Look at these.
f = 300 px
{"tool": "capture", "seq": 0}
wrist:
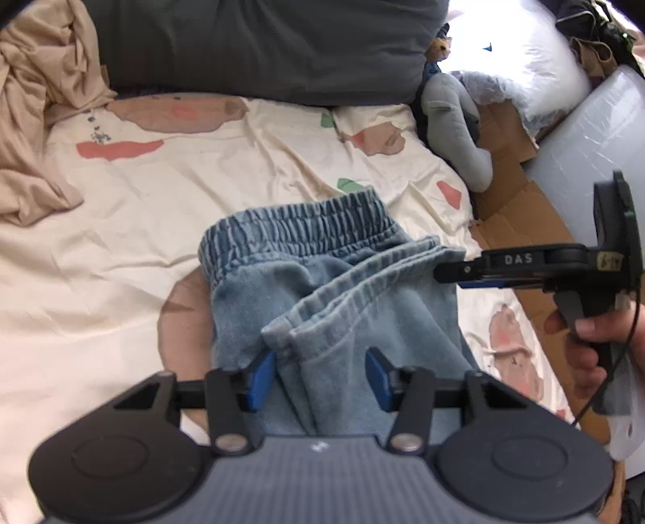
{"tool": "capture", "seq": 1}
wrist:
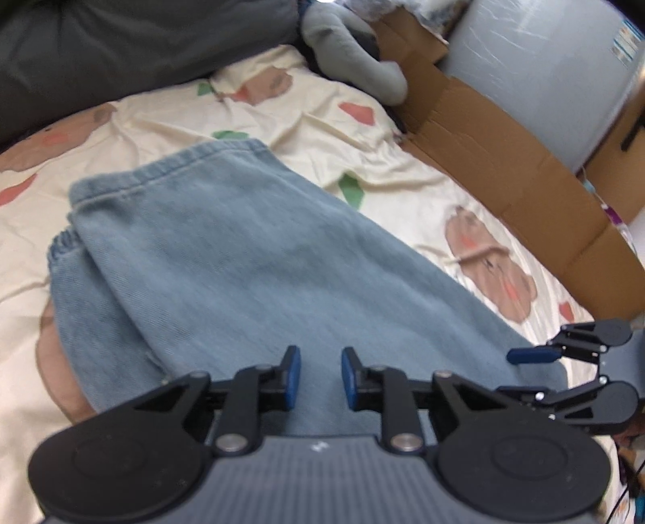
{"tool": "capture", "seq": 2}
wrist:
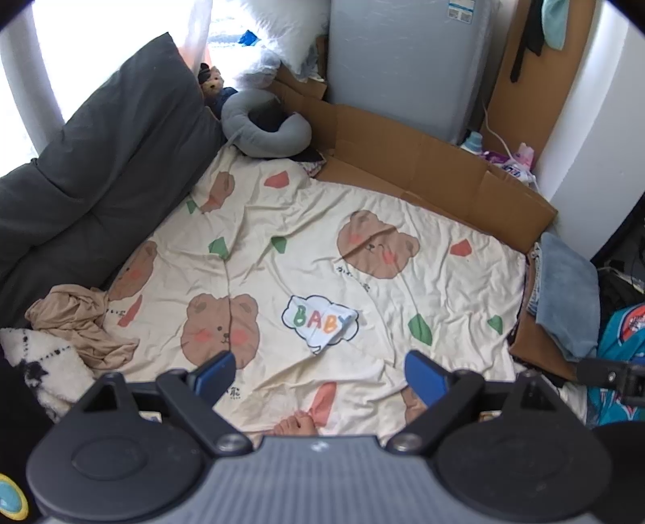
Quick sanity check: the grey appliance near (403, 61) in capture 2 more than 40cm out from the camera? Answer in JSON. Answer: {"result": true}
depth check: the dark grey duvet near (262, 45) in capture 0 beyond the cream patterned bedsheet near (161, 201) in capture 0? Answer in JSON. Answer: {"result": true}
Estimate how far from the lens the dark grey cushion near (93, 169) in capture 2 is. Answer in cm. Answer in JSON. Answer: {"result_cm": 51.7}
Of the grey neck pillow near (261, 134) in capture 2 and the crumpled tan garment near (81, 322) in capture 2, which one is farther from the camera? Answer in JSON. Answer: {"result": "grey neck pillow"}
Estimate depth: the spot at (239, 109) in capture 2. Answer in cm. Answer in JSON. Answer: {"result_cm": 76.5}
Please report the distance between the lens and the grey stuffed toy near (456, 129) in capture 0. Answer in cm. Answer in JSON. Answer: {"result_cm": 49.9}
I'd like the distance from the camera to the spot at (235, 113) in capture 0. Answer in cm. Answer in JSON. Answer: {"result_cm": 35.7}
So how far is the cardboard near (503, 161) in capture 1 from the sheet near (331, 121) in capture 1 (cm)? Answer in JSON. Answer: {"result_cm": 42.7}
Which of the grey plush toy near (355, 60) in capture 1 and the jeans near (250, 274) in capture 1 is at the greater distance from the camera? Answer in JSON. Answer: {"result": "grey plush toy"}
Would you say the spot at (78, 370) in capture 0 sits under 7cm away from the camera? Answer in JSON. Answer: {"result": false}
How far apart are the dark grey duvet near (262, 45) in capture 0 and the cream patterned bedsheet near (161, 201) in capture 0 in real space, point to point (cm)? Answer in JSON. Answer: {"result_cm": 29.5}
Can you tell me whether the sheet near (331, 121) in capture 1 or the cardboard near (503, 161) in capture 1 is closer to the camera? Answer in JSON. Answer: {"result": "sheet"}
